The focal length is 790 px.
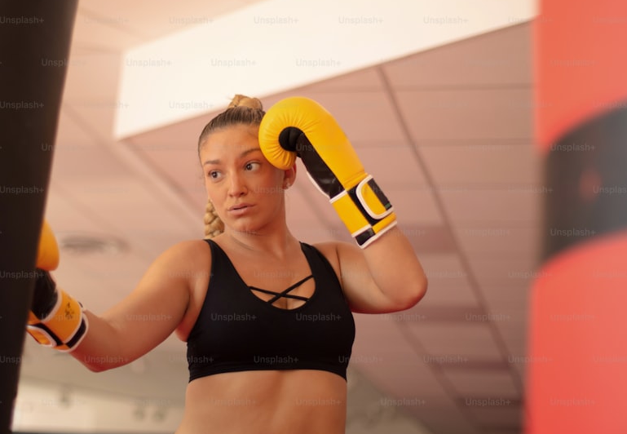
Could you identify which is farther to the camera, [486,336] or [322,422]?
[486,336]

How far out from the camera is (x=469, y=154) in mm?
3502

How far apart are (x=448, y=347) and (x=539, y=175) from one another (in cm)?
561

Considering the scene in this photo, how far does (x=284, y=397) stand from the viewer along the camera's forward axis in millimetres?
1252

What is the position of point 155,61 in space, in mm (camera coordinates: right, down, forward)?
(-634, -622, 3139)

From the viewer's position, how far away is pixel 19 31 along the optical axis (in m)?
1.00

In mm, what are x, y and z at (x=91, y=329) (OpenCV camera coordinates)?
(-338, 171, 1199)

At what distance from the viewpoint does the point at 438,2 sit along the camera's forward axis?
101 inches

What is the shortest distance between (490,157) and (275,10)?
49.1 inches

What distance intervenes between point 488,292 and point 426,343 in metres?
1.27

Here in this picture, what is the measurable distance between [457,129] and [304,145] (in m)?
2.05

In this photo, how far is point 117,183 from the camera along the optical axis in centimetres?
417

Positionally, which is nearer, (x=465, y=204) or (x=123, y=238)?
(x=465, y=204)

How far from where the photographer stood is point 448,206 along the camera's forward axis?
13.4ft

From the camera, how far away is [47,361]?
28.5ft

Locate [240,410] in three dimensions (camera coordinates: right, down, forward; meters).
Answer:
(-0.11, 0.30, 1.23)

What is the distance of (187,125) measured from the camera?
322cm

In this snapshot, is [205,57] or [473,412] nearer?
[205,57]

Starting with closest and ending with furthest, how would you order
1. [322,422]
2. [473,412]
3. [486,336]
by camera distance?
[322,422] < [486,336] < [473,412]

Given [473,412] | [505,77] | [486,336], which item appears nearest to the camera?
[505,77]

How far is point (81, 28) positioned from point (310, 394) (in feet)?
7.24

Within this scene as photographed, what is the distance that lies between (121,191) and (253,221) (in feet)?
10.0

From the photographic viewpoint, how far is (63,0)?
1069 millimetres
